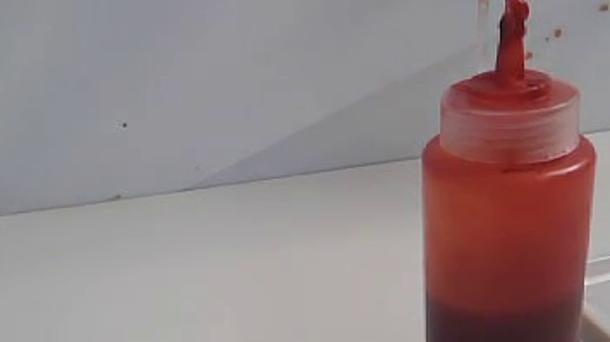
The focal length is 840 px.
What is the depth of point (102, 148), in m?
0.676
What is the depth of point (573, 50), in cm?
72.6
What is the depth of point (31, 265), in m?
0.603
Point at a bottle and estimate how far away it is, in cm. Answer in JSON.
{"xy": [509, 165], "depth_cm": 30.9}
